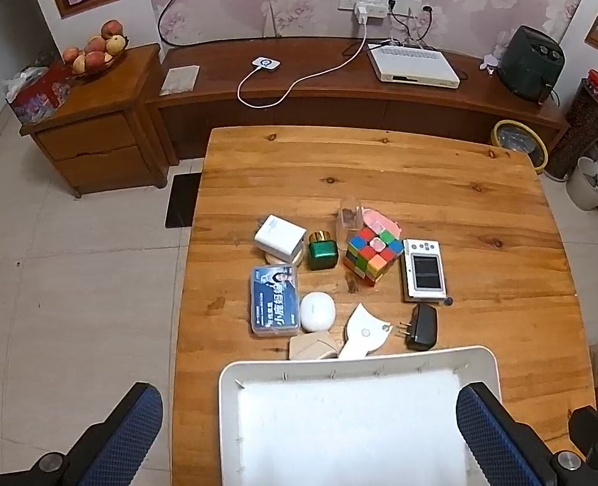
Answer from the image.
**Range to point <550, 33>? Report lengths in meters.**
It's roughly 1.126 m from the lens.

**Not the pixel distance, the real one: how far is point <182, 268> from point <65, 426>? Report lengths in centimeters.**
Best guess: 72.0 cm.

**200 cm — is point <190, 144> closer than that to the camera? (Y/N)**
Y

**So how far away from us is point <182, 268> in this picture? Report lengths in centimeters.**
I'd say 118.7 cm.

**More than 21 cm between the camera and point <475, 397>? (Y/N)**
N

